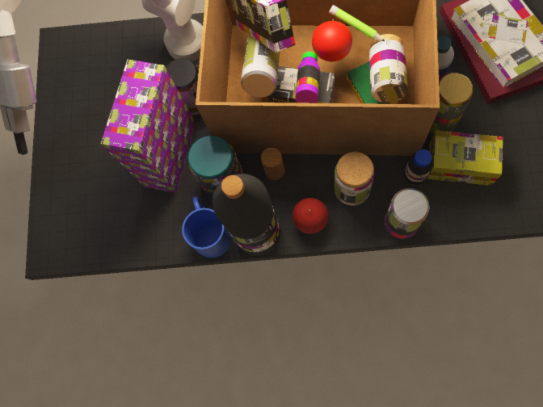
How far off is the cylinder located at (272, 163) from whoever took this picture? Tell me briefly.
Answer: Estimated at 104.3 cm.
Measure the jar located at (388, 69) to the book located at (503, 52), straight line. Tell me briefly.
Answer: Close to 24.8 cm.
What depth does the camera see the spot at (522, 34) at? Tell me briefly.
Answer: It's about 108.7 cm away.
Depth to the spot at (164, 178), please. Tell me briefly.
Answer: I'd estimate 104.6 cm.
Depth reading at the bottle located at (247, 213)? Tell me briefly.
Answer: Roughly 83.4 cm from the viewpoint.
